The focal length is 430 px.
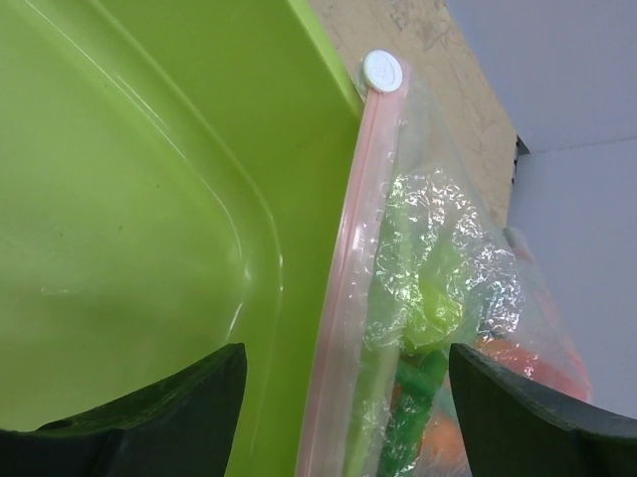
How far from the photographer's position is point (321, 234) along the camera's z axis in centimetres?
19.7

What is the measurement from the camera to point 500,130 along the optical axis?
491 mm

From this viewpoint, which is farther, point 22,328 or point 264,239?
point 264,239

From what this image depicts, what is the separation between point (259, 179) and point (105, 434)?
5.96 inches

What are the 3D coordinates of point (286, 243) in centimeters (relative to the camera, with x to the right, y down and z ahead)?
(-1.5, 0.3, 21.1)

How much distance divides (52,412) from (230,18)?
0.151 m

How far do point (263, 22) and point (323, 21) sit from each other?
0.143 m

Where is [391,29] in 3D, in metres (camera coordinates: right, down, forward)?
(0.056, -0.161, 0.329)

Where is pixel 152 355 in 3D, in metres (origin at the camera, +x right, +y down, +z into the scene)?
(-0.068, 0.049, 0.184)

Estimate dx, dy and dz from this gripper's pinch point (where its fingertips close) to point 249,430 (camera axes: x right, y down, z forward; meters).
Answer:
(-0.038, 0.042, 0.035)

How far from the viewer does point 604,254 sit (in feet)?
1.555

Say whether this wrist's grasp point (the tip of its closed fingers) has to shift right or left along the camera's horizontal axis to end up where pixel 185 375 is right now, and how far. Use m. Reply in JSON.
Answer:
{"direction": "left", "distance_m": 0.041}

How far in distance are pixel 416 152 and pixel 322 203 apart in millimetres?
47

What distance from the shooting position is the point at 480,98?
0.451 metres

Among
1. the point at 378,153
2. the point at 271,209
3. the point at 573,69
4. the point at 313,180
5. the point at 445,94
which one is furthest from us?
the point at 573,69

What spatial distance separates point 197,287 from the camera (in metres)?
0.200

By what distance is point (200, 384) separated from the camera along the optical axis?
10.2 centimetres

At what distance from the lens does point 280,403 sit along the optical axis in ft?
0.590

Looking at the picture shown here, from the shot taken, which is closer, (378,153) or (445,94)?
(378,153)

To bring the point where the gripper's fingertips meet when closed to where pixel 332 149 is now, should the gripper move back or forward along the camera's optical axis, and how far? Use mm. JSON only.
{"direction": "forward", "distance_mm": 32}

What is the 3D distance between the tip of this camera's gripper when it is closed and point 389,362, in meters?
0.023

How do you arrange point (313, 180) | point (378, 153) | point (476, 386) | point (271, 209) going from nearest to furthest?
point (476, 386) < point (378, 153) < point (313, 180) < point (271, 209)

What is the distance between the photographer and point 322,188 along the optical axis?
0.190 m

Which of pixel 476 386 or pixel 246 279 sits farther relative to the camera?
pixel 246 279

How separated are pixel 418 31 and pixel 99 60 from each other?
273mm

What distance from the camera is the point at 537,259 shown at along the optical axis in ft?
1.716

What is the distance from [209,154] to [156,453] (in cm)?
14.5
